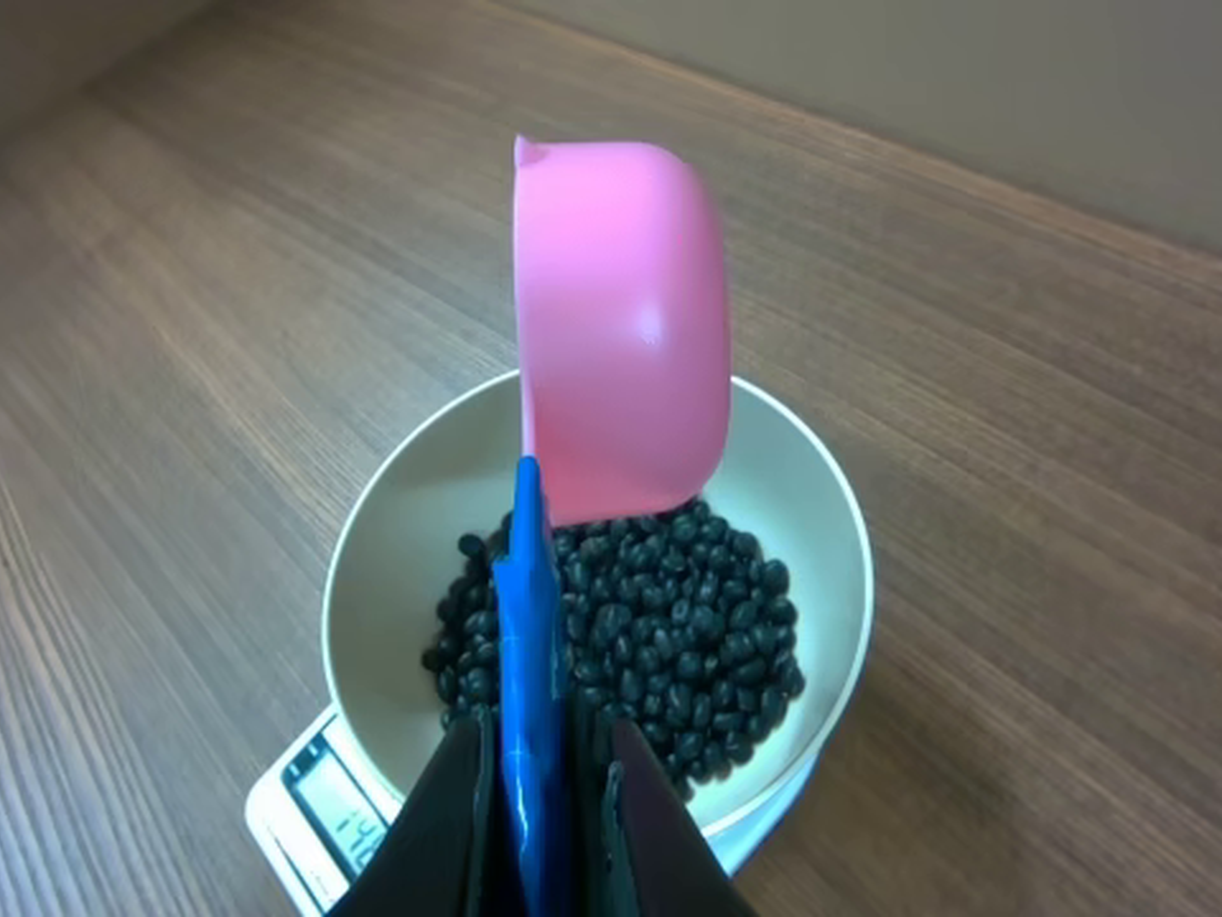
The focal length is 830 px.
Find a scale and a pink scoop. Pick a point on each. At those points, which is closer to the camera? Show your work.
Scale: pixel (319, 811), depth ≈ 31.6 cm
Pink scoop: pixel (619, 243), depth ≈ 12.1 cm
Depths: 12.1 < 31.6
Closer to the camera: pink scoop
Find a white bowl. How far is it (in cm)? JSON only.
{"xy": [439, 495], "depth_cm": 31.0}
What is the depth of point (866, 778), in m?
0.29
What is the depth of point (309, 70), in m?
0.68
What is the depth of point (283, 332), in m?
0.50
